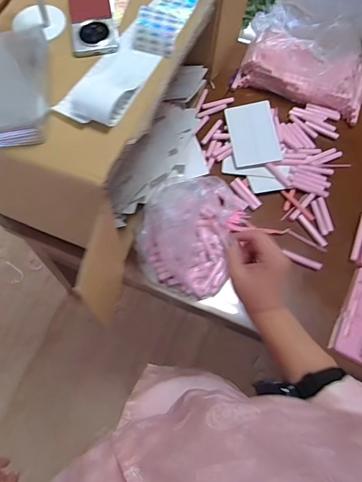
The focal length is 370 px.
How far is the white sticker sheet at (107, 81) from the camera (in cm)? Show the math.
Endpoints: (136, 26), (55, 111)
Physical size: about 18.9 cm
Apparent size = sqrt((136 - 55)^2 + (111 - 26)^2) = 117 px
Depth = focal length * physical size / apparent size = 370 * 18.9 / 117 = 59.8 cm
